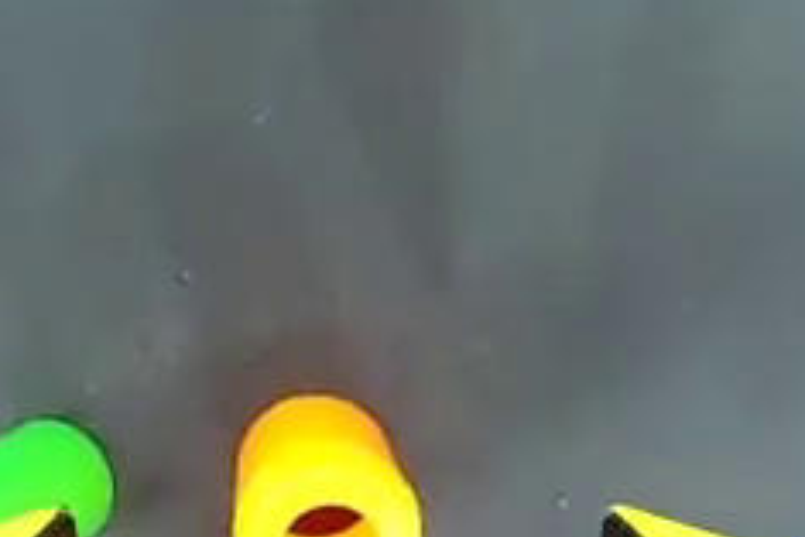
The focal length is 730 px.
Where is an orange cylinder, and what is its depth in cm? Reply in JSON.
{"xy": [327, 514], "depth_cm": 10.7}
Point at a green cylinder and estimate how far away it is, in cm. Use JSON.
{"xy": [46, 463], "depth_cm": 12.5}
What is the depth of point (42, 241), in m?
0.15
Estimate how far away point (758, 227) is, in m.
0.16
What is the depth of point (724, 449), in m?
0.16
